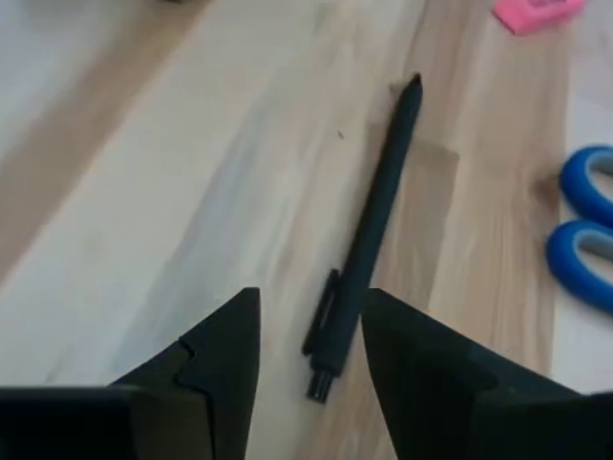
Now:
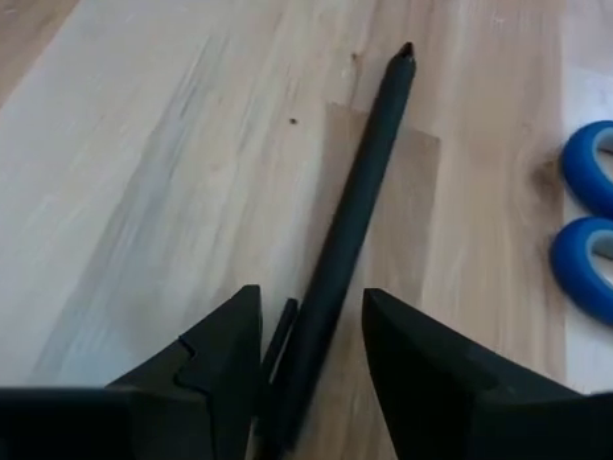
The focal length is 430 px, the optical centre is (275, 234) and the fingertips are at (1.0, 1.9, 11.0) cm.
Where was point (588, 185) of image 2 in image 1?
[580, 195]
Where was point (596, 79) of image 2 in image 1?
[599, 112]
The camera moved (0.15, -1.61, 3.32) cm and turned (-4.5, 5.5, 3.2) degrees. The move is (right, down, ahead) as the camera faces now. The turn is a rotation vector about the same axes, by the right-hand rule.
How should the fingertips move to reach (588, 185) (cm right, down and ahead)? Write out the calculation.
Match in image 1: (580, 195)
Lens distortion: small
Corrected for the turn = (580, 195) rotated by (4.5, -5.5, -3.2) degrees = (521, 149)
Parallax in x = 521 - 588 = -67 px
Pixels from centre = 521 - 275 = 246 px
Depth = (focal length * move right - pixels from centre * move ahead) / parallax = (430 * 0.15 - 246 * 3.32) / (-67) = (64.5 - 816.72) / (-67) = -752.22 / (-67) = 11.2 cm
Right of the camera = (x - centre x) * depth / focal length = (588 - 275) * 11.2 / 430 = 8.2 cm
Down from the camera = (y - centre y) * depth / focal length = (185 - 234) * 11.2 / 430 = -1.3 cm
From the fingertips = (right, down, depth) - fingertips = (8.2, -1.3, 11.2) - (1.0, 1.9, 11.0) = (7.2, -3.2, 0.2) cm
Is that point where the fingertips would close? no
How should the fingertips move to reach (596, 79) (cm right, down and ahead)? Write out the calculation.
Match in image 1: (599, 112)
Lens distortion: small
Corrected for the turn = (599, 112) rotated by (4.5, -5.5, -3.2) degrees = (538, 67)
Parallax in x = 538 - 596 = -58 px
Pixels from centre = 538 - 275 = 263 px
Depth = (focal length * move right - pixels from centre * move ahead) / parallax = (430 * 0.15 - 263 * 3.32) / (-58) = (64.5 - 873.16) / (-58) = -808.66 / (-58) = 13.9 cm
Right of the camera ~ 10.5 cm
Down from the camera ~ -5.1 cm
From the fingertips = (right, down, depth) - fingertips = (10.5, -5.1, 13.9) - (1.0, 1.9, 11.0) = (9.5, -7.0, 2.9) cm
Is that point where the fingertips would close? no
